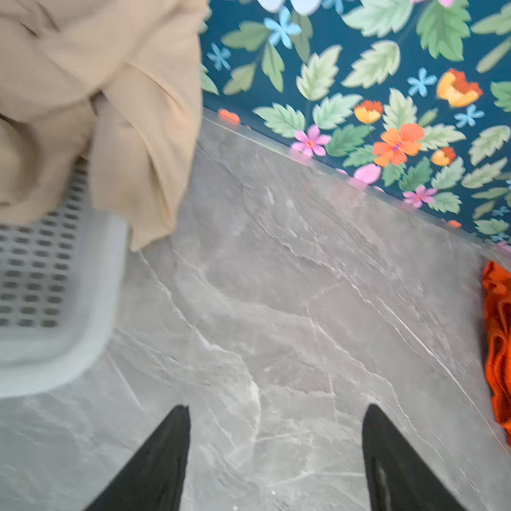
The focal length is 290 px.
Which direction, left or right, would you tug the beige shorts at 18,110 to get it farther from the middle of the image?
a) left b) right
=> a)
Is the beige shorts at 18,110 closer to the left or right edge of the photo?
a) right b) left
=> b)
